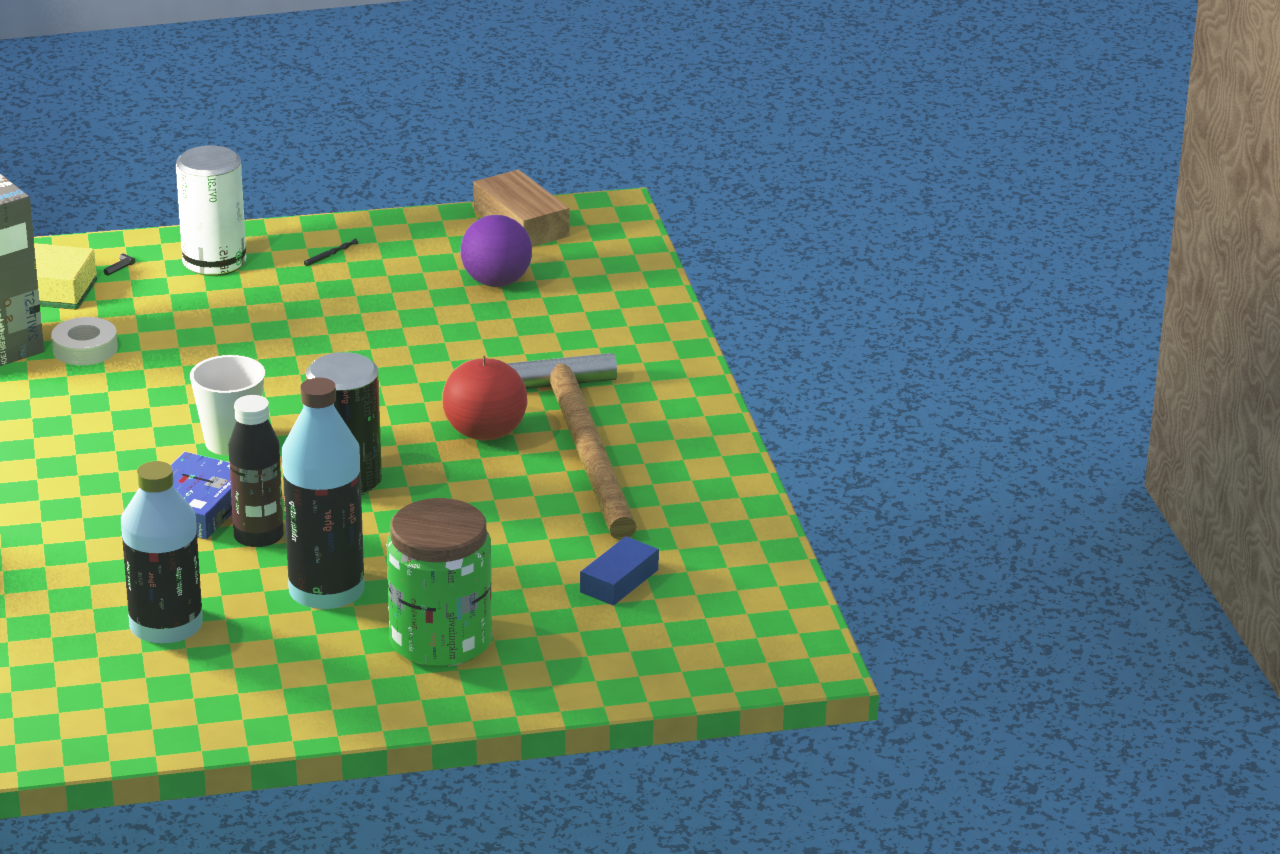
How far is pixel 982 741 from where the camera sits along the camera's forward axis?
4.073 meters

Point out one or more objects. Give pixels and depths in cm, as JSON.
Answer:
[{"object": "block", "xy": [619, 570], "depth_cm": 286.9}]

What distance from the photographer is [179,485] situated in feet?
9.748

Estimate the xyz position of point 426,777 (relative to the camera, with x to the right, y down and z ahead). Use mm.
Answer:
(-262, 431, 3994)

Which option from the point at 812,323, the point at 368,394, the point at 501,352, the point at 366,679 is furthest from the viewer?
the point at 812,323

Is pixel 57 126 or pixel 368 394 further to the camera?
pixel 57 126

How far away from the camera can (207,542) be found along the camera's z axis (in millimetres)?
2941

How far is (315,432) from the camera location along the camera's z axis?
2775 millimetres

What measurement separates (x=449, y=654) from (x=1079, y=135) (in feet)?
9.922

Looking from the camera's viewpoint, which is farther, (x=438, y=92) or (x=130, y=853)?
(x=438, y=92)

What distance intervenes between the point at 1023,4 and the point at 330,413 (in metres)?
3.490

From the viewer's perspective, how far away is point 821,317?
16.415 feet

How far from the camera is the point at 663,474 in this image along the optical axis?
3.051 m

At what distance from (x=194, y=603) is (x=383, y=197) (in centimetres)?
258.2

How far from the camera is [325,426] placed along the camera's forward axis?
2.776 meters

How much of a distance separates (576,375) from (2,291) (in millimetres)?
565

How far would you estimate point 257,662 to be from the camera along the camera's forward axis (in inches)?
109.49

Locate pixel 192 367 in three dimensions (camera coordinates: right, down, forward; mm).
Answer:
(-442, -59, 3210)
